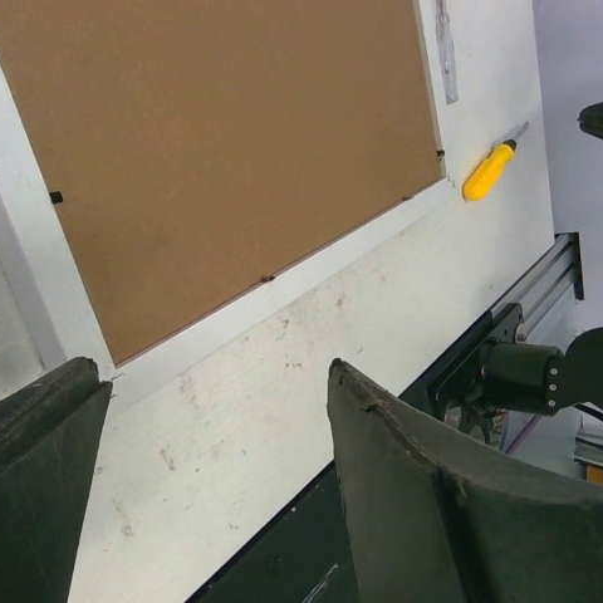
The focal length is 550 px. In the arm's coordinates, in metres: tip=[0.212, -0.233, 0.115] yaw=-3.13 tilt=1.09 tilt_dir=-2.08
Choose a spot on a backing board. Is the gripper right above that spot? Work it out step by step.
Backing board: at (228, 118)
Where the gripper would land: (48, 346)
Offset right in the picture ≈ 0.080 m
Offset up in the picture ≈ 0.107 m
Picture right, in the arm's axes = (cos(yaw), sin(yaw)) = (cos(-3.13), sin(-3.13)) = (-1.000, -0.012)
Picture up, in the arm's axes = (-sin(yaw), cos(yaw)) = (0.012, -1.000)
Move = offset right · picture right + offset up · picture up = 0.080 · (-1.000, -0.012) + 0.107 · (0.012, -1.000) = (-0.079, -0.108) m
New position = tip + move = (0.212, -0.233) + (-0.079, -0.108) = (0.133, -0.341) m
Length of the move = √((-0.079)² + (-0.108)²) = 0.134 m
Lined up (within 0.02 m)? 0.134 ≥ 0.02, so no
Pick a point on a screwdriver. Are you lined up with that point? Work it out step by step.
Screwdriver: at (483, 179)
Where the gripper would land: (48, 346)
Offset right in the picture ≈ 0.400 m
Offset up in the picture ≈ 0.131 m
Picture right, in the arm's axes = (cos(yaw), sin(yaw)) = (cos(-3.13), sin(-3.13)) = (-1.000, -0.012)
Picture up, in the arm's axes = (-sin(yaw), cos(yaw)) = (0.012, -1.000)
Move = offset right · picture right + offset up · picture up = 0.400 · (-1.000, -0.012) + 0.131 · (0.012, -1.000) = (-0.398, -0.136) m
New position = tip + move = (0.212, -0.233) + (-0.398, -0.136) = (-0.186, -0.369) m
Length of the move = √((-0.398)² + (-0.136)²) = 0.421 m
Lined up (within 0.02 m)? 0.421 ≥ 0.02, so no
